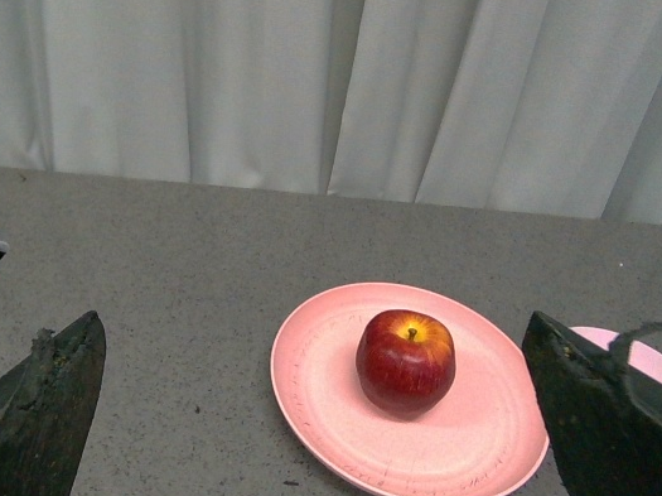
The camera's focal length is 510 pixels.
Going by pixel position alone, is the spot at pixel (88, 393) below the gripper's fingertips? yes
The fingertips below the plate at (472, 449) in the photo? no
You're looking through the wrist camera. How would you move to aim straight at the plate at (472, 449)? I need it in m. 0.153 to the right and 0.271 down
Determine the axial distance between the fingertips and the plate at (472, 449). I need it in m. 0.173
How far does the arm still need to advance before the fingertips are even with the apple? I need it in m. 0.200
